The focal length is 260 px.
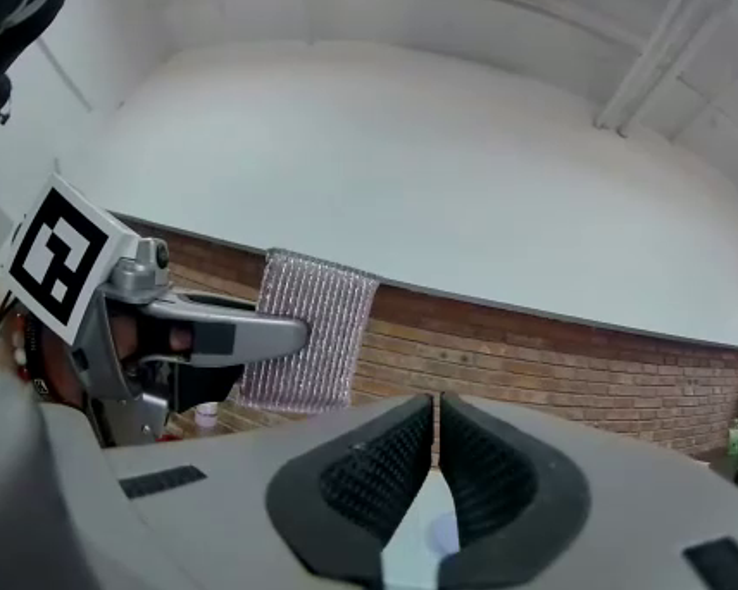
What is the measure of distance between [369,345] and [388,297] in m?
0.217

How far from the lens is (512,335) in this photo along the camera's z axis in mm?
1003

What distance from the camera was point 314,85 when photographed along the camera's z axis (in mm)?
1343

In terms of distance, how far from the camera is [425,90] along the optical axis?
4.094 feet

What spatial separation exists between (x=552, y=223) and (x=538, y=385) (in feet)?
2.460

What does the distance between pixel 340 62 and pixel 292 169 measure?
3.187 ft

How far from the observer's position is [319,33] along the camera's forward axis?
4.811ft

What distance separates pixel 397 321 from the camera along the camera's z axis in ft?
3.569

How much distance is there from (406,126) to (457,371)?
1228 millimetres

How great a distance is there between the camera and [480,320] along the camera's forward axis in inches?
40.93

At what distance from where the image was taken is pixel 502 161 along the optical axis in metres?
1.078

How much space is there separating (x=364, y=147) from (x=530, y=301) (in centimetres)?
105.4

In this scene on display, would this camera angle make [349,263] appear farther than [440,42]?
No

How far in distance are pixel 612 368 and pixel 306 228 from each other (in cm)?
156.6

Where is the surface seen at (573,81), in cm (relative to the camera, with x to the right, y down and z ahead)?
(140.7, -156.5, 111.6)

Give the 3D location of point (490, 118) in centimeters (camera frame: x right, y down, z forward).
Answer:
(65.2, -101.6, 115.9)

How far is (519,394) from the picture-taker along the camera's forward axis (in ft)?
3.084

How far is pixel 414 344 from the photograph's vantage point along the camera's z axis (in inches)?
41.52

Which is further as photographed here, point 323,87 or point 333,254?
point 323,87

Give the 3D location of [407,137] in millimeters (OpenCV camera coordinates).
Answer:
(166, -800, 1165)

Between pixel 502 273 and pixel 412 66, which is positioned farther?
pixel 412 66
